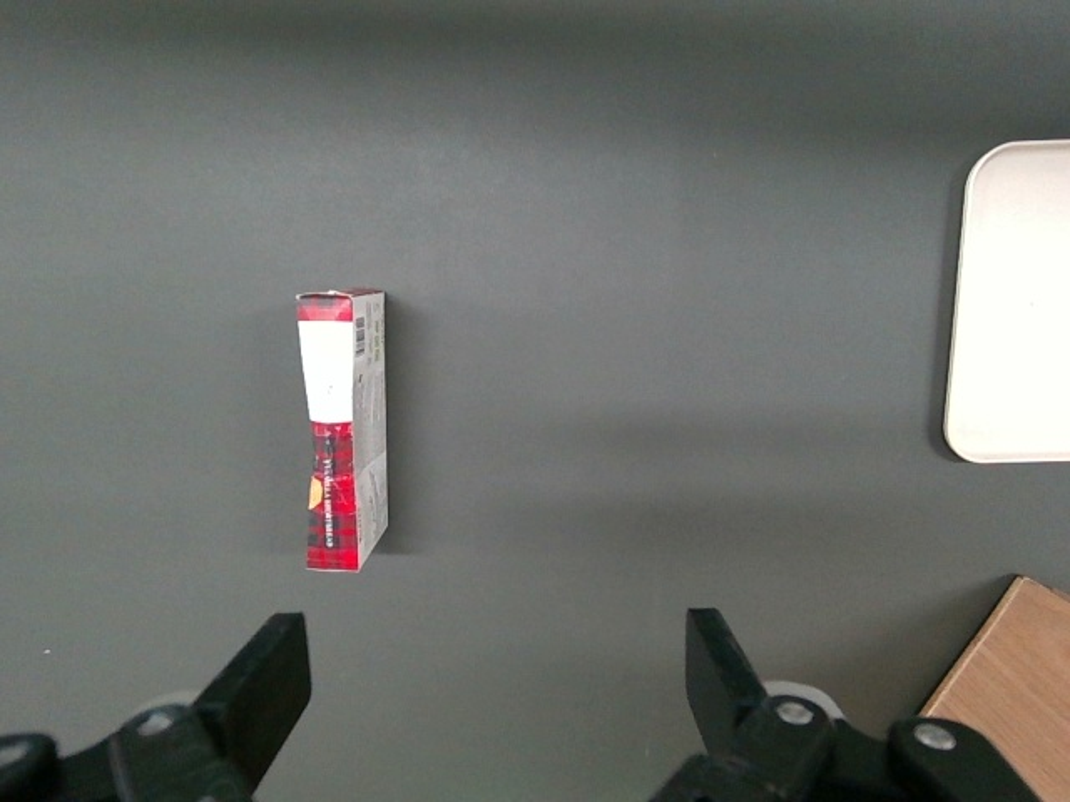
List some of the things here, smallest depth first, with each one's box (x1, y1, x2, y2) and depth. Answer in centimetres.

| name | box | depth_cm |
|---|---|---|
| red and white box | [298, 289, 388, 571] | 44.2 |
| white tray | [945, 140, 1070, 463] | 55.0 |
| brown wooden block | [921, 576, 1070, 802] | 55.3 |

